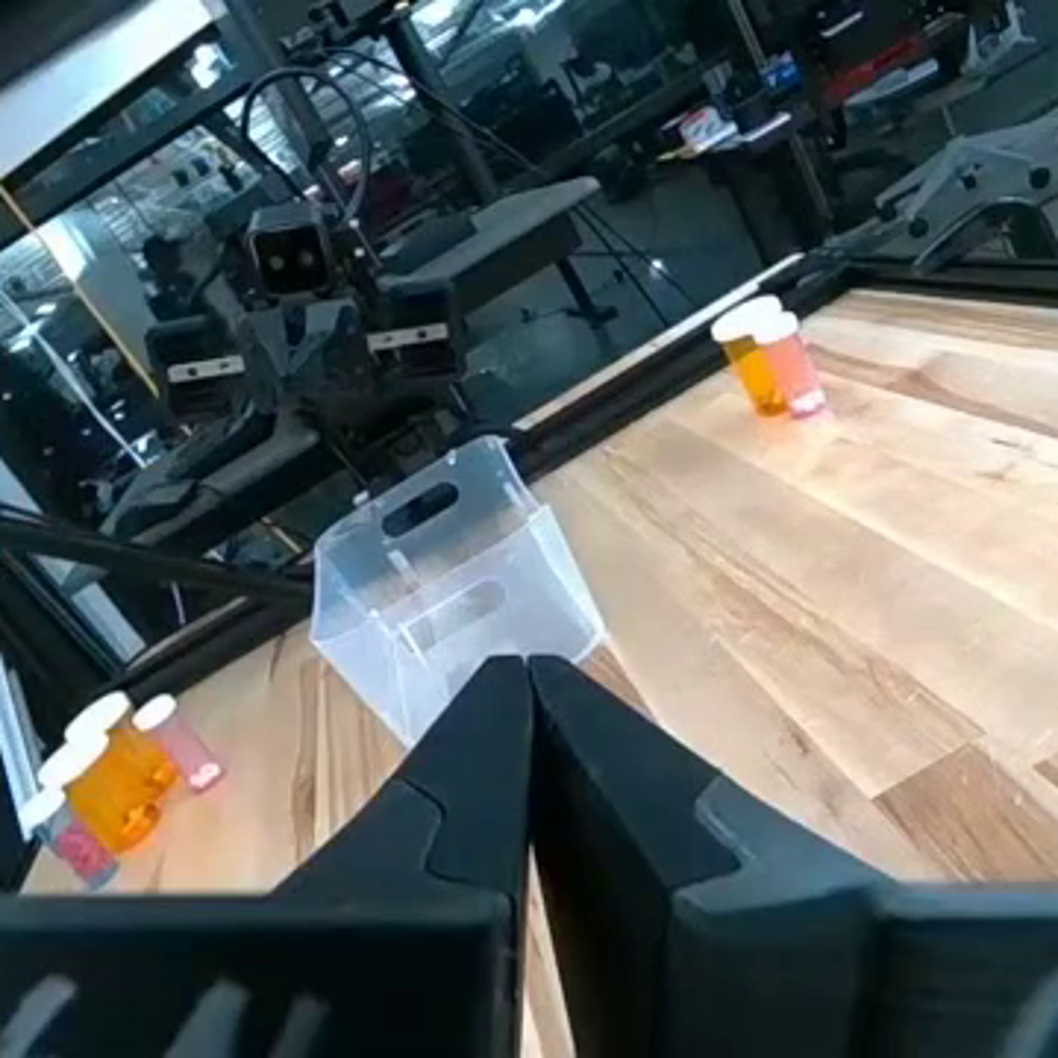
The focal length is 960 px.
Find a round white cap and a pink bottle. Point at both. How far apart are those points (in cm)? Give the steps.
Round white cap: pixel (104, 715), depth ~ 61.7 cm
Pink bottle: pixel (774, 333), depth ~ 58.3 cm
Gap in the image plane ~ 48.7 cm
Depth gap = 61.7 - 58.3 = 3.4 cm
Straight-line distance = sqrt(gap in the image plane**2 + depth gap**2) = sqrt(48.7**2 + 3.4**2) = 48.8 cm
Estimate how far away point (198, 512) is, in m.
1.114
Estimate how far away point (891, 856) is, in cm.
29.3
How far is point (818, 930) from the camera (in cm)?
4.0
